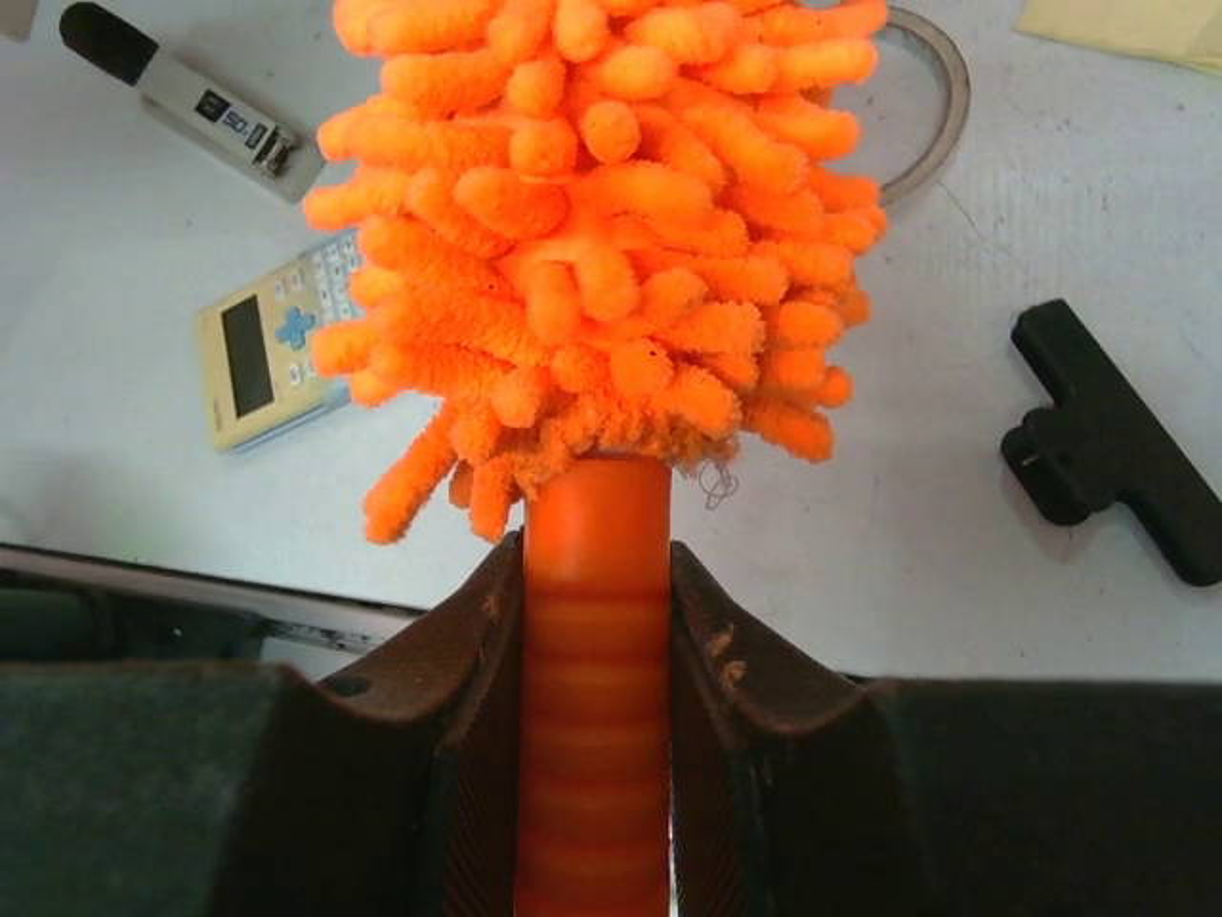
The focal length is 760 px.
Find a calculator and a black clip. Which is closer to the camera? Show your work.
Calculator: at (264, 386), depth ~ 34.8 cm
Black clip: at (1096, 449), depth ~ 23.3 cm
Compare the depths: 23.3 < 34.8
Closer: black clip
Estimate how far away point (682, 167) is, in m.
0.109
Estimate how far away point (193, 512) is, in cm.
36.6
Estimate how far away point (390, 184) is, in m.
0.110
